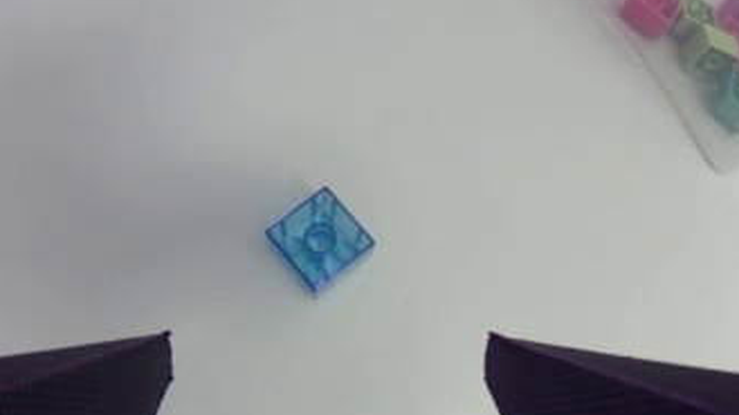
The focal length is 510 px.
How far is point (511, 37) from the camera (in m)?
0.268
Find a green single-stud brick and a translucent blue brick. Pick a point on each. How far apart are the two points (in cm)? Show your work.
Green single-stud brick: pixel (737, 104), depth ≈ 20.8 cm
Translucent blue brick: pixel (322, 241), depth ≈ 20.7 cm
Gap across the image ≈ 23.4 cm
Depth gap = 20.8 - 20.7 = 0.1 cm
Total distance = √(gap across the image² + depth gap²) = √(23.4² + 0.1²) = 23.4 cm
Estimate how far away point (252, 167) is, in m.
0.236
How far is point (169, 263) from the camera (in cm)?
21.9
